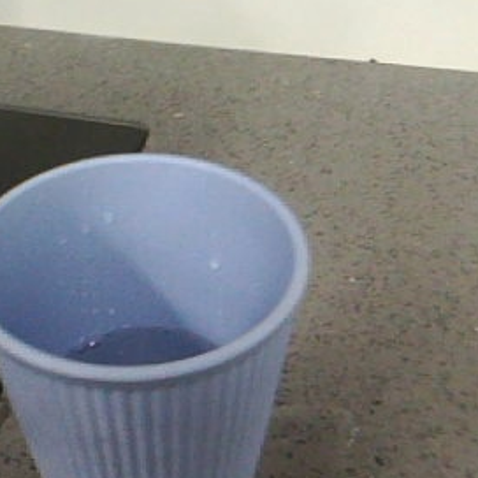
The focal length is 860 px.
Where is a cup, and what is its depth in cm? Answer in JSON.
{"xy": [134, 285], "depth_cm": 25.7}
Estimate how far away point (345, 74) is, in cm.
48.6
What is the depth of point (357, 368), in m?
0.321
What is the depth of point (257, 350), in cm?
18.5
